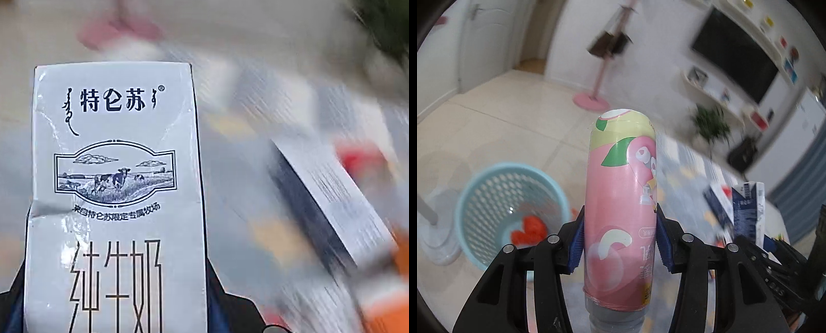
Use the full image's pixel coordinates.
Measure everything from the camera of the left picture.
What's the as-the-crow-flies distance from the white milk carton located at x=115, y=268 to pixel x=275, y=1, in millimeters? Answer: 1634 millimeters.
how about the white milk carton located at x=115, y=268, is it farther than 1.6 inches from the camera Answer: Yep.
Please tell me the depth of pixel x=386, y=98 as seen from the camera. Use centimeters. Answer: 139.0 centimeters.
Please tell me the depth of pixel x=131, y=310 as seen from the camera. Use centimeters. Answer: 9.2 centimeters.
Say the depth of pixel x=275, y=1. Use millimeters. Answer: 1479 millimeters.
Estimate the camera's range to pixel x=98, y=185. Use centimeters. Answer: 10.2 centimeters.
